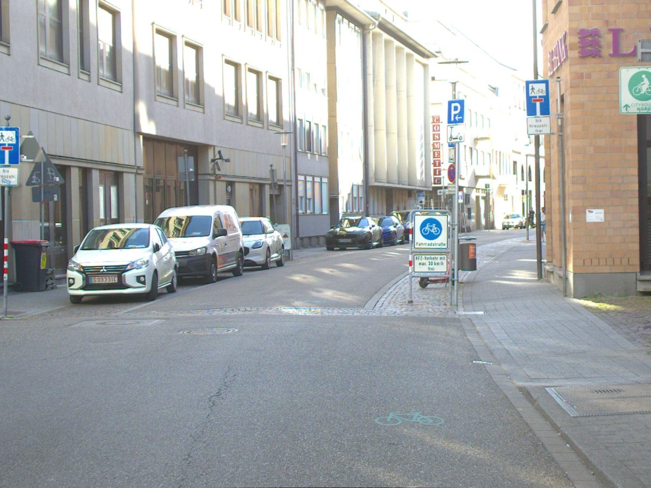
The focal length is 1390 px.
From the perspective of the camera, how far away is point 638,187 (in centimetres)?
2351

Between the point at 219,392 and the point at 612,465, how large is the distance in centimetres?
459

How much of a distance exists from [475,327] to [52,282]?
12.1 m

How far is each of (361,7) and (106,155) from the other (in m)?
36.0

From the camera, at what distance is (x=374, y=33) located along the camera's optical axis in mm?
74661

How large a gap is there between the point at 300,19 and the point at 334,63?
628 centimetres

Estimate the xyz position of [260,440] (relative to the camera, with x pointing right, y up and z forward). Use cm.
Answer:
(-45, -134, 957)

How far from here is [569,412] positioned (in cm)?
1054

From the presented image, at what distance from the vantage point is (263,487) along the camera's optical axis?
789cm

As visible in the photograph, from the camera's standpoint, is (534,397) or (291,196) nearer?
(534,397)

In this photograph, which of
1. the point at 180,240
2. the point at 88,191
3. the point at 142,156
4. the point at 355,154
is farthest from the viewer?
the point at 355,154

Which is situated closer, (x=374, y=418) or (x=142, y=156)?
(x=374, y=418)

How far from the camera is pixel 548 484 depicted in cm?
796

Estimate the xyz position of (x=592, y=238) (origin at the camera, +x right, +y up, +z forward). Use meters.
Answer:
(4.52, 0.10, 23.60)

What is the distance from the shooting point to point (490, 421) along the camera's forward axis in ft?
34.0

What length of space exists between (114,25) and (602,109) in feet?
55.0

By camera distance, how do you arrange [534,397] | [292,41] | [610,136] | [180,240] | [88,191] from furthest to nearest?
[292,41] > [88,191] > [180,240] > [610,136] > [534,397]

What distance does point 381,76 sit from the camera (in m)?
75.2

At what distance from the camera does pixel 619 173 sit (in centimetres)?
2353

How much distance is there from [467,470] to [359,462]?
2.29ft

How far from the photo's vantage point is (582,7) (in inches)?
925

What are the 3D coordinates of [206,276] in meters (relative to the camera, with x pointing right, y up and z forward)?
(-2.74, -0.75, 32.20)

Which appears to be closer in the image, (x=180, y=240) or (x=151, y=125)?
(x=180, y=240)
